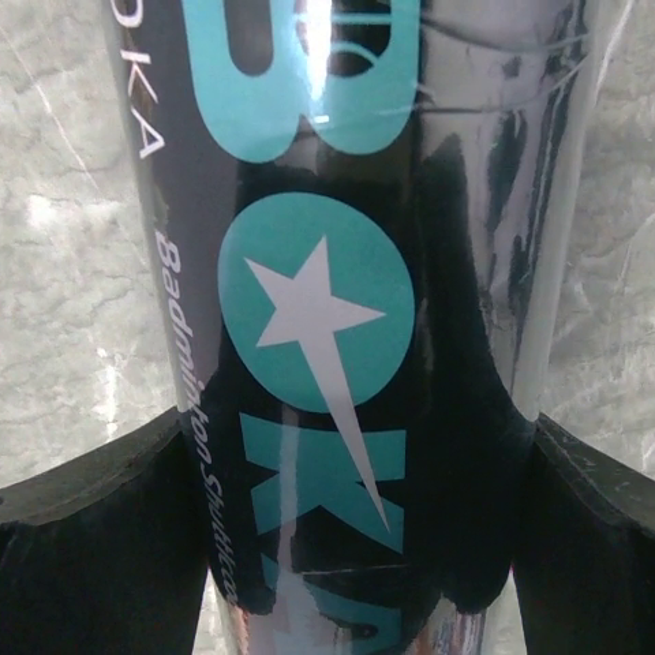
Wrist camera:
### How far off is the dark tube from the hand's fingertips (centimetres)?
Around 9.0 centimetres

